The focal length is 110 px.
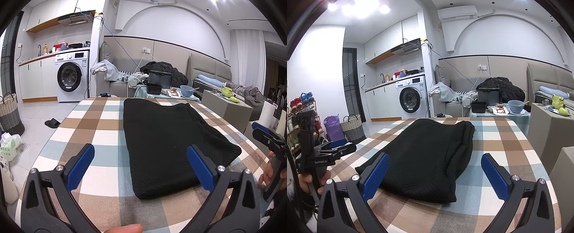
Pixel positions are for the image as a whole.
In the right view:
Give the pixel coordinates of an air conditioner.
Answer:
[457,11]

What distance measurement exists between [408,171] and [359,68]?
12.500ft

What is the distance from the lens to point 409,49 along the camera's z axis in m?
2.32

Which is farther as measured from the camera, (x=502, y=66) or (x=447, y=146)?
(x=502, y=66)

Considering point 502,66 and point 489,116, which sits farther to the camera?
point 502,66

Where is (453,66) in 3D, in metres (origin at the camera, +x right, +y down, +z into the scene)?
(0.476, -1.431, 2.471)

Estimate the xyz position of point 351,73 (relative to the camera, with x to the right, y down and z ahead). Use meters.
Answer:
(-2.561, -1.535, 2.372)

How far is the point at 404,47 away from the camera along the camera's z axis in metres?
2.15

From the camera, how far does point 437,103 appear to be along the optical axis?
190.0 cm

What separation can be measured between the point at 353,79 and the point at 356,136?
7.641 feet

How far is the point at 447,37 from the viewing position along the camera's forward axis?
219.3 cm

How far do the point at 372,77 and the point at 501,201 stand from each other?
409.5 cm

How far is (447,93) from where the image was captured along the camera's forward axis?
1.85 metres

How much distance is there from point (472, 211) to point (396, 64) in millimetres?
3493

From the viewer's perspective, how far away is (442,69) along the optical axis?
87.49 inches

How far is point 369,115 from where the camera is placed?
309.7 cm

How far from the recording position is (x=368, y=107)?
10.005 feet

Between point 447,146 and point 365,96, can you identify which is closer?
point 447,146
